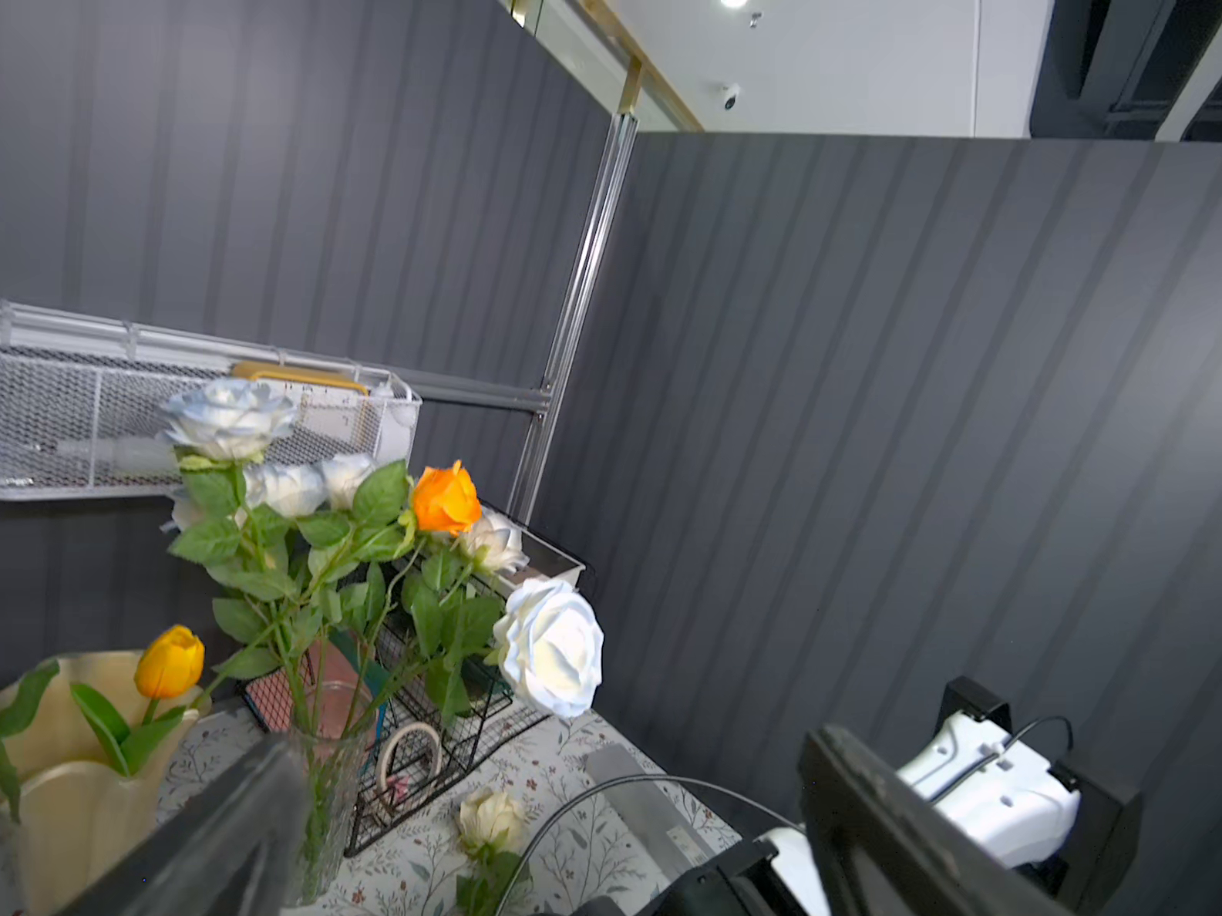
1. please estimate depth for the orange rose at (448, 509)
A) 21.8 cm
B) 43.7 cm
B
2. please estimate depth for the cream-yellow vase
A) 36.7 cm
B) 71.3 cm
A
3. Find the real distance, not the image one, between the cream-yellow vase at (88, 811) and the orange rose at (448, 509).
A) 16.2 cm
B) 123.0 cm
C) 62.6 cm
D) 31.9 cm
D
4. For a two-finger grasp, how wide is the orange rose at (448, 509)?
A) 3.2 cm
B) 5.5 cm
B
